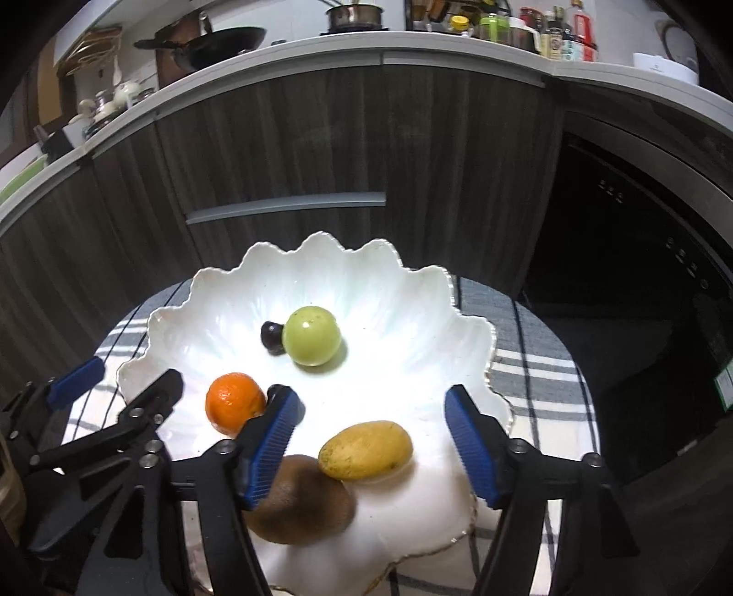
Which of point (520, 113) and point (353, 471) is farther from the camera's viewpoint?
point (520, 113)

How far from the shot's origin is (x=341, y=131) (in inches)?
20.35

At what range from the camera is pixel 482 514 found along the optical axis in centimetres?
14.9

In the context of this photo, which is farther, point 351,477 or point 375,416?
point 375,416

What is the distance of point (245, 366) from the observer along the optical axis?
0.779ft

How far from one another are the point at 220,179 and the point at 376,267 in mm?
608

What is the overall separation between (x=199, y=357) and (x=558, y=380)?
0.332 metres

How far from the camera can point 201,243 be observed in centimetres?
73.8

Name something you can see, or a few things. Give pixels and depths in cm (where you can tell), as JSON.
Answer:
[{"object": "white scalloped plate", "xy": [412, 330], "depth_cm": 22.7}, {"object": "yellow mango", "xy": [365, 450], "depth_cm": 13.4}, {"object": "green round fruit", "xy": [311, 336], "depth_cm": 20.9}, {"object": "black appliance", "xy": [641, 275]}, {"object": "brown kiwi", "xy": [304, 502], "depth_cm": 11.8}, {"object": "dark cherry", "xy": [271, 337], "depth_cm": 23.3}]

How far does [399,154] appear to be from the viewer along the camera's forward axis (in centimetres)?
55.0

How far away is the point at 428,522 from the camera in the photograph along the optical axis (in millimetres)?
114

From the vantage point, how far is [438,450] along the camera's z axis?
16.6cm

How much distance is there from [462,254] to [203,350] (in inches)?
26.53

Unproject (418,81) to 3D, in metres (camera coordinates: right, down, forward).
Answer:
(0.098, -0.474, 0.420)

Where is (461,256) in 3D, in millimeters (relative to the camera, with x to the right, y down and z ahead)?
(249, -161, 735)

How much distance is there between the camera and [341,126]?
50.8 centimetres

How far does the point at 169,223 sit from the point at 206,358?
727 mm
